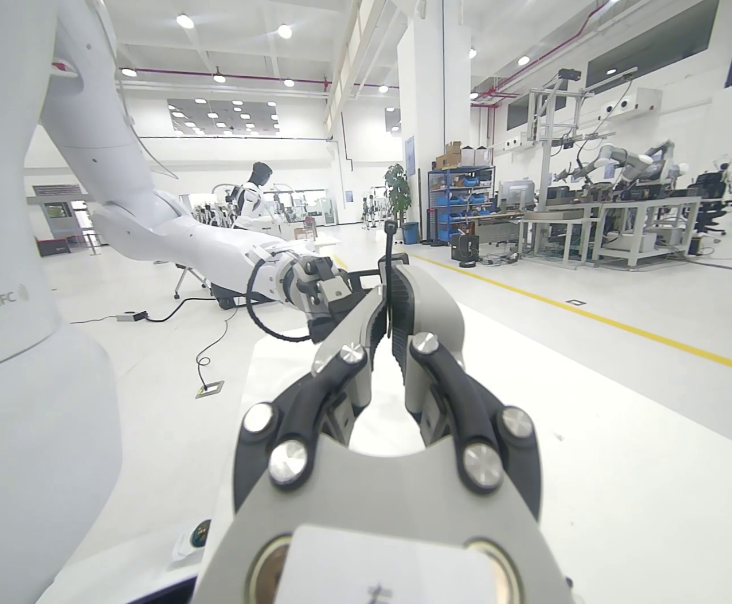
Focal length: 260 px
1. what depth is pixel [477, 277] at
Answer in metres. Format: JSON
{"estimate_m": 3.09}
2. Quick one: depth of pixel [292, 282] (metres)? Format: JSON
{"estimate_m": 0.34}
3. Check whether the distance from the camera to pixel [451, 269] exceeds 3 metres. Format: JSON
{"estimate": true}
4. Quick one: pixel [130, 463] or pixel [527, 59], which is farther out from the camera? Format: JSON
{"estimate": "pixel [527, 59]"}
